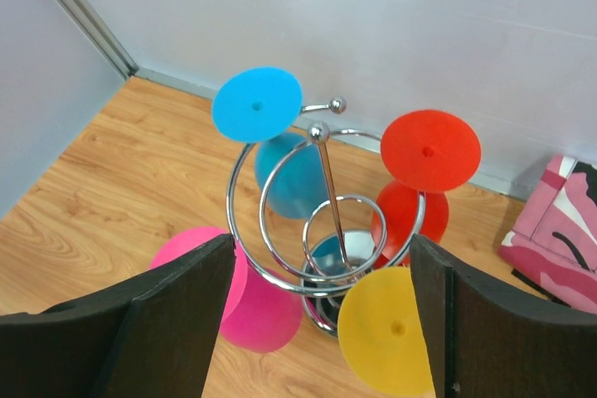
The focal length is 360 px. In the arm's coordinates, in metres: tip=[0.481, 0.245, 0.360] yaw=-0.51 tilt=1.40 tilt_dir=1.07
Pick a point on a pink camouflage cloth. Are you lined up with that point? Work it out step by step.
Pink camouflage cloth: pixel (595, 242)
Spot straight below the gripper: (339, 300)
Gap right in the picture ≈ 0.273 m
Gap up in the picture ≈ 0.098 m
Picture right, in the arm's axes = (cos(yaw), sin(yaw)) = (cos(-0.51), sin(-0.51)) = (0.873, -0.488)
Picture up, in the arm's axes = (-sin(yaw), cos(yaw)) = (0.488, 0.873)
Move = gap right × picture right + gap up × picture up = 0.273 × (0.873, -0.488) + 0.098 × (0.488, 0.873) = (0.286, -0.048) m
Goal = tip + move = (0.481, 0.245) + (0.286, -0.048) = (0.767, 0.197) m
Length of the move = √(0.286² + (-0.048)²) = 0.290 m
Lined up (within 0.02 m)? 0.290 ≥ 0.02, so no
